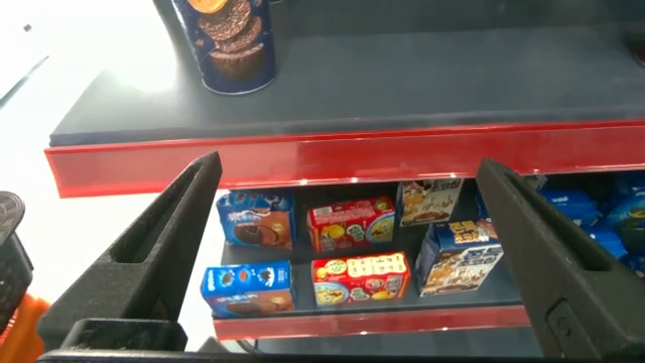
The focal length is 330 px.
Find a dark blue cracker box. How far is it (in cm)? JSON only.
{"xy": [247, 290], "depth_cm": 47.9}
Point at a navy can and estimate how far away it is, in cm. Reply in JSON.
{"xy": [227, 24], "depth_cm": 22.8}
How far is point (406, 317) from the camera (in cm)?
54.2
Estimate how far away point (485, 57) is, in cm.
29.8
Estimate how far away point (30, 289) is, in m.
0.300
